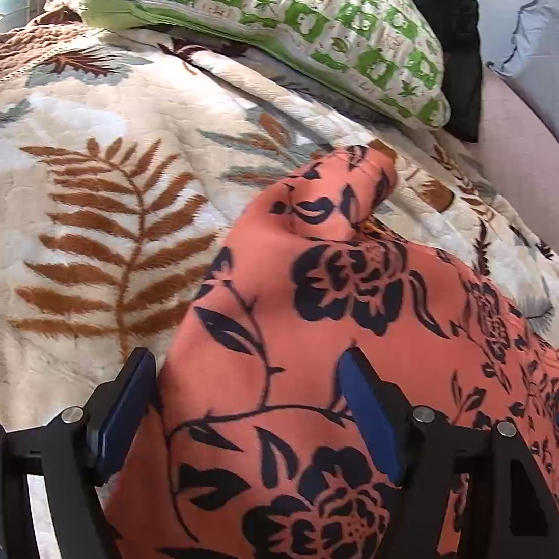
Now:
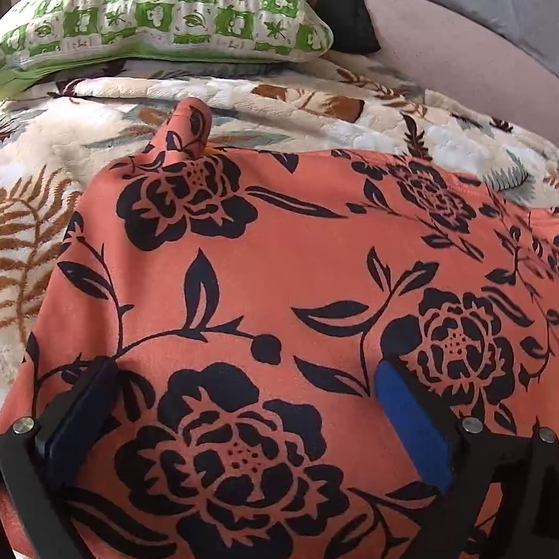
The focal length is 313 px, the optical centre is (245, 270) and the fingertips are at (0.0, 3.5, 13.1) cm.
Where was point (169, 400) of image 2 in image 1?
[309, 473]
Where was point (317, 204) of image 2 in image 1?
[435, 318]
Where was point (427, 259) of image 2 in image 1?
[481, 385]
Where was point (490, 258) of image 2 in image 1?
[514, 391]
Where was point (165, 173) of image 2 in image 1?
[347, 246]
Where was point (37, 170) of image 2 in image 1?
[146, 140]
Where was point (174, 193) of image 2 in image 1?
[351, 268]
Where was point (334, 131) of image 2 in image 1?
[430, 221]
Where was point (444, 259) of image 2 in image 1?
[489, 388]
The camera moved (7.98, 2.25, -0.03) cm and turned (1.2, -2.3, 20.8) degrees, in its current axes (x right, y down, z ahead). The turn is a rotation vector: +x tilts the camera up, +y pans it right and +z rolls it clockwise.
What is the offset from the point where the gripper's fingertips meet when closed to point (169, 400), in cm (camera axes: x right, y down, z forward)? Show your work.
In image 1: (309, 473)
Lens distortion: too large to triangulate
Depth ≈ 9.6 cm
Right of the camera ≈ -2.6 cm
Down from the camera ≈ 4.3 cm
From the fingertips = (right, down, depth) - fingertips = (-2.6, 4.3, 9.6) - (0.0, 3.5, 13.1) = (-2.6, 0.8, -3.5) cm
Would the fingertips close on that exact spot? maybe
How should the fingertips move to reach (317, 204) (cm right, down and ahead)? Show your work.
In image 1: (435, 318)
Lens distortion: too large to triangulate
Depth ≈ 15.1 cm
Right of the camera ≈ 3.6 cm
Down from the camera ≈ -3.3 cm
From the fingertips = (right, down, depth) - fingertips = (3.6, -3.3, 15.1) - (0.0, 3.5, 13.1) = (3.6, -6.8, 2.0) cm
Would the fingertips close on that exact spot? no
